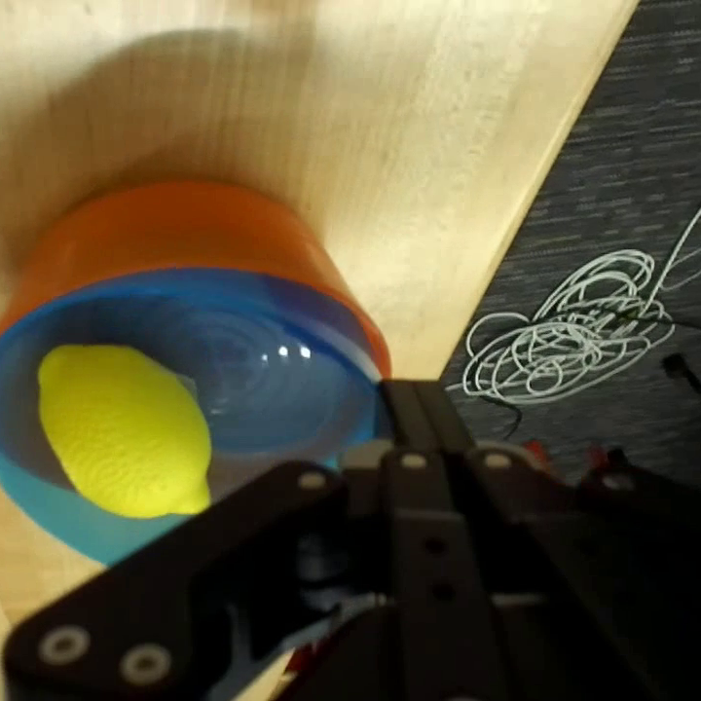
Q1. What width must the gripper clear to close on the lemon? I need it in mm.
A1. 43mm

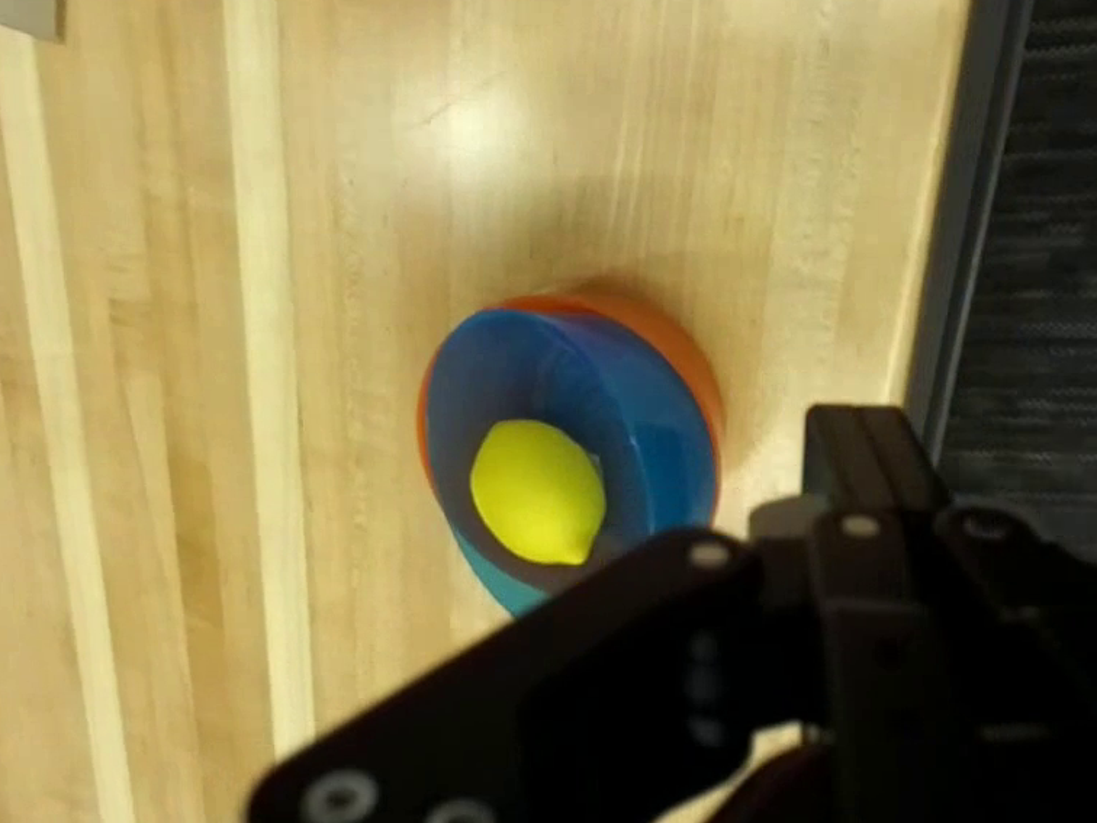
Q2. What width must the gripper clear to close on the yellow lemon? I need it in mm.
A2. 53mm

